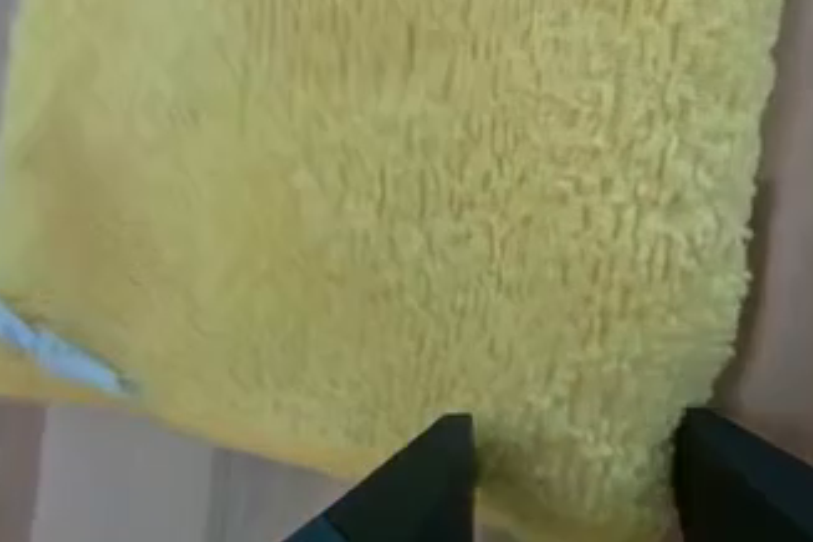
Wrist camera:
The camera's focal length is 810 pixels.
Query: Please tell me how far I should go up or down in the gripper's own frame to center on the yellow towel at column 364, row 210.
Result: up by 2.6 centimetres
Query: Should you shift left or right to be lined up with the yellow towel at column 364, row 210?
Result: left
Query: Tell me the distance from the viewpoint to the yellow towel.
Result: 12.6 centimetres
